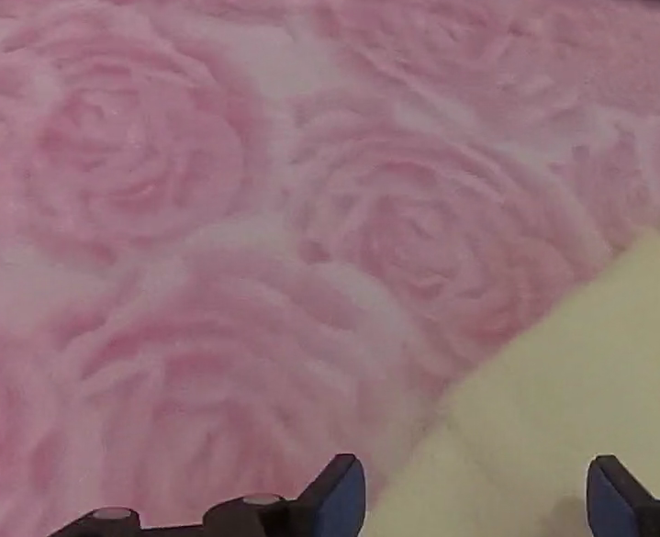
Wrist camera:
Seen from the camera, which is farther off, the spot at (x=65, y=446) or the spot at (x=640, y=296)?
the spot at (x=640, y=296)
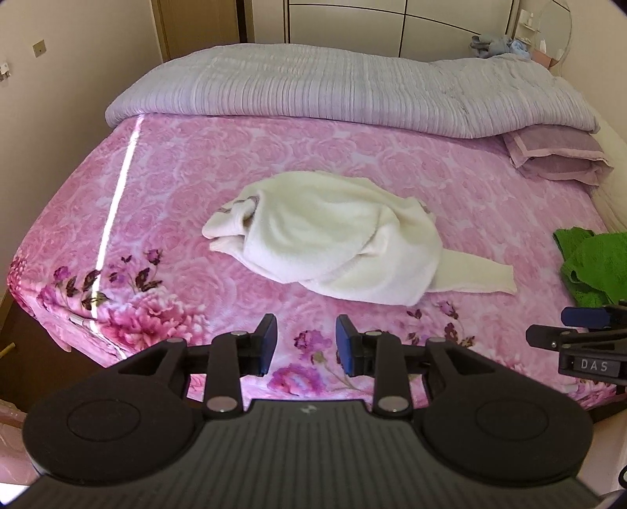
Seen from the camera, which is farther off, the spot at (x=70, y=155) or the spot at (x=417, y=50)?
the spot at (x=417, y=50)
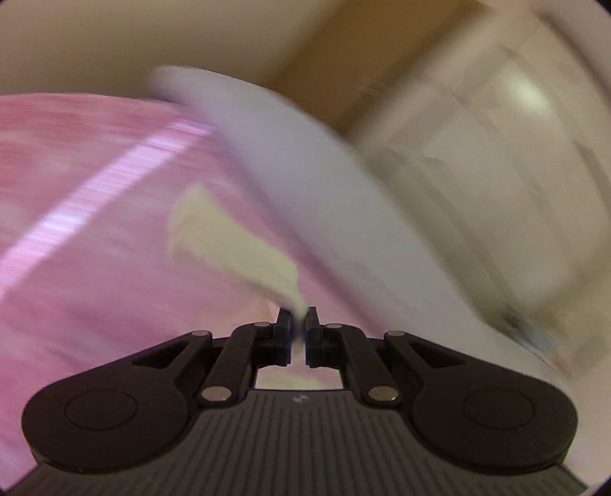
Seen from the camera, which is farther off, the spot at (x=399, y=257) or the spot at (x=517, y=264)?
the spot at (x=517, y=264)
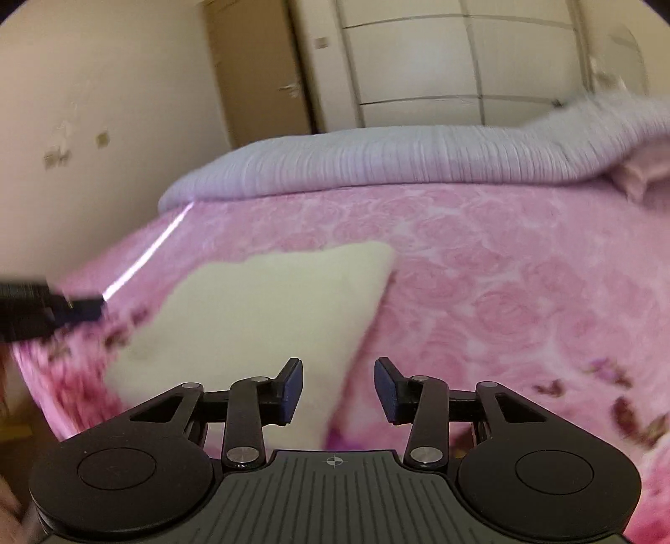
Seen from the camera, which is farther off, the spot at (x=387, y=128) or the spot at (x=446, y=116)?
the spot at (x=446, y=116)
